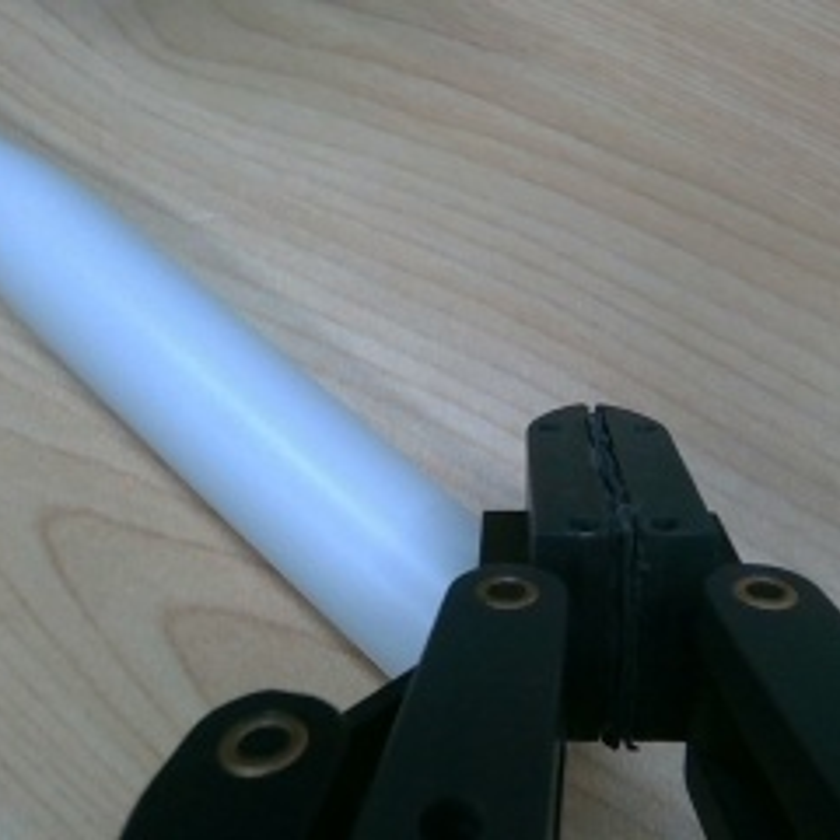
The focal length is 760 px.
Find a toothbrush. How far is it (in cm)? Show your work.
Pixel: (169, 376)
Endpoints: (67, 367), (166, 263)
Apparent span = √((166 - 67)² + (367 - 263)²) = 144 px
Real span ≈ 2.5 cm
Depth = focal length × real span / apparent span = 760 × 2.5 / 144 = 13.2 cm
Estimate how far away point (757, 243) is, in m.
0.152
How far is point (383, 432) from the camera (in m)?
0.135
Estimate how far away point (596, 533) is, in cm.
7.8
